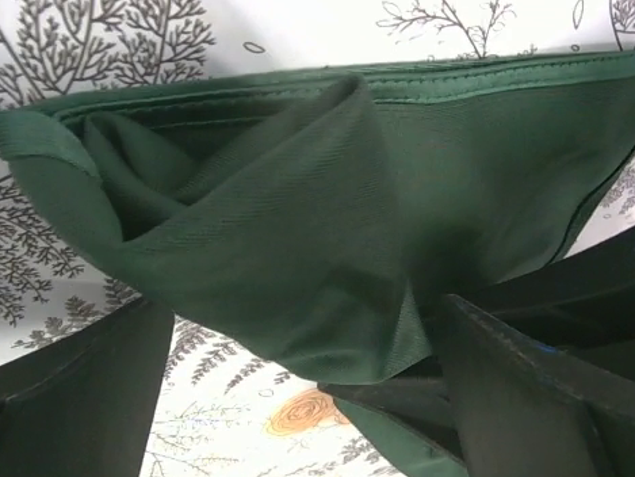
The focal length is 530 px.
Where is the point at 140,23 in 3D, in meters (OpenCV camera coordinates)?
(-0.032, -0.039, 0.096)

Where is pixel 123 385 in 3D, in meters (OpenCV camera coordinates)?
(-0.041, 0.031, 0.110)

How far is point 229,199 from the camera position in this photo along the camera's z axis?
108 mm

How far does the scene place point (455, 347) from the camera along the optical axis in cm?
12.7

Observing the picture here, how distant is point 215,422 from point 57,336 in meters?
0.09

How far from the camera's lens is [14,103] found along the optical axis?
96 mm

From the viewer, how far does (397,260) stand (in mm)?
142

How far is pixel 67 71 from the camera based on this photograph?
0.315 feet

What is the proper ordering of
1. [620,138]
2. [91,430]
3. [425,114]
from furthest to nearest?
1. [620,138]
2. [425,114]
3. [91,430]

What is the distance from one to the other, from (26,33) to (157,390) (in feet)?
0.29

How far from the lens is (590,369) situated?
0.09m

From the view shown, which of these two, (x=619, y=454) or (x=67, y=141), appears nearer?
(x=619, y=454)

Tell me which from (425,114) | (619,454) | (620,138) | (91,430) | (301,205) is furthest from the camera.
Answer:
(620,138)

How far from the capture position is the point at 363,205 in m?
0.12

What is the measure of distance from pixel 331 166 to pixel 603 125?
0.11m

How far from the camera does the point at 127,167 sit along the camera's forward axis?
10.8cm

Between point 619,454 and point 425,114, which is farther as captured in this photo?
point 425,114

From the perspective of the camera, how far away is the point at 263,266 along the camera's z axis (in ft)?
0.40

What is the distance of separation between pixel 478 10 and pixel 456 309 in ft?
0.24

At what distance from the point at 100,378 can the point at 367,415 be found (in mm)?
139

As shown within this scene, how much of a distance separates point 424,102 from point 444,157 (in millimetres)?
23

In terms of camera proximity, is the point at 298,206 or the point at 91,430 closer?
the point at 91,430

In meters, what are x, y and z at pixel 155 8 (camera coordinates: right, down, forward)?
(-0.030, -0.042, 0.095)
